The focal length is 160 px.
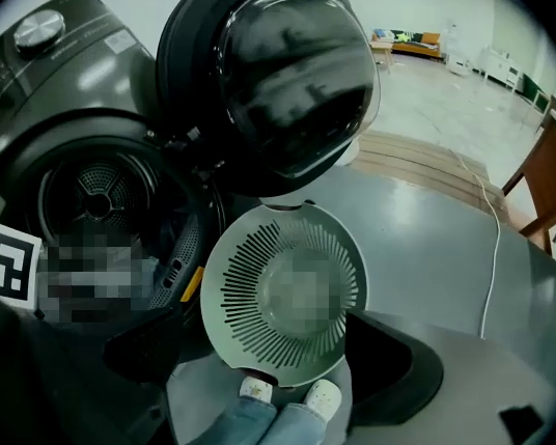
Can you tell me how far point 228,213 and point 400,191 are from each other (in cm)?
65.9

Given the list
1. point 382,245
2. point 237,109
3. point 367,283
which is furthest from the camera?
point 382,245

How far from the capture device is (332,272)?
0.451 meters

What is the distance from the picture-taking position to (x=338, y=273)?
17.28 inches

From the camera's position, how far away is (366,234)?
519mm

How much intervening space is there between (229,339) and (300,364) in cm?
15.5

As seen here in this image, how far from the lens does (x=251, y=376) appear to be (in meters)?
0.218

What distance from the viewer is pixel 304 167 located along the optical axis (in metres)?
0.281

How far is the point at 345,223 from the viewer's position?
1.860ft

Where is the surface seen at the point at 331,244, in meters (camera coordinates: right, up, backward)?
(0.130, -0.051, -0.368)

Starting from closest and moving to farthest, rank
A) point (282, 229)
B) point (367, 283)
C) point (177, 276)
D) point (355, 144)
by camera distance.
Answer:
point (367, 283), point (177, 276), point (282, 229), point (355, 144)

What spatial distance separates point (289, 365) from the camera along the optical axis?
23.9 cm

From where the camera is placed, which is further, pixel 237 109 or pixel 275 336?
pixel 275 336

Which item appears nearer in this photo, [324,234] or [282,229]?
[324,234]

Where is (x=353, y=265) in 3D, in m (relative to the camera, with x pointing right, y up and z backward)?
(0.146, -0.080, -0.281)

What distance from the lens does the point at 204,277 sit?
0.307m

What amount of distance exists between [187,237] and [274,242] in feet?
0.777

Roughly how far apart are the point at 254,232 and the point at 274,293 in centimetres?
24.5

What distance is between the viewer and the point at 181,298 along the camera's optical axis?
11.84 inches

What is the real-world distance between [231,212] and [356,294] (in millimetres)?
321

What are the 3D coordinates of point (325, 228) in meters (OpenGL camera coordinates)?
(0.102, -0.013, -0.333)

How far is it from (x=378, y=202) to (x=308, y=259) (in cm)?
36.2

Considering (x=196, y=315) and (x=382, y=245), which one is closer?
(x=196, y=315)
